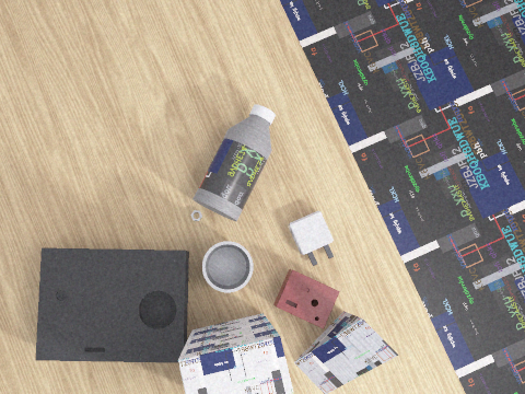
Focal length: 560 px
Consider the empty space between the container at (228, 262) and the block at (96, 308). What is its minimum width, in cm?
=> 2
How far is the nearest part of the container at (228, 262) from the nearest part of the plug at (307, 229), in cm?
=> 6
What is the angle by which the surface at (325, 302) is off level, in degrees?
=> 0
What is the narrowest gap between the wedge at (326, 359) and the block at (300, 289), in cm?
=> 1
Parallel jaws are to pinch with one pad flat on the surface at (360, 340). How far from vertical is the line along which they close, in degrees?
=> 47
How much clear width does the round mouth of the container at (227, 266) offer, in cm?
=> 5
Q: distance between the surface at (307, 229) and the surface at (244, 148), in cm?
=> 13
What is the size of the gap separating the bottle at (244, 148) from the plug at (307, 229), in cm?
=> 6
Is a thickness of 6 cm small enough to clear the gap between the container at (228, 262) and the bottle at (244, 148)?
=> no
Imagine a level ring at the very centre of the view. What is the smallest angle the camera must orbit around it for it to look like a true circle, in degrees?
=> 8
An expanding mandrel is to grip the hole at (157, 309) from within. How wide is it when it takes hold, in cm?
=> 4
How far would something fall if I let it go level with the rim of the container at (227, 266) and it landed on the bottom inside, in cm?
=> 8
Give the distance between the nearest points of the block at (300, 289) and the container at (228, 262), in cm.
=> 4
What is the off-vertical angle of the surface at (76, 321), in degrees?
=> 90
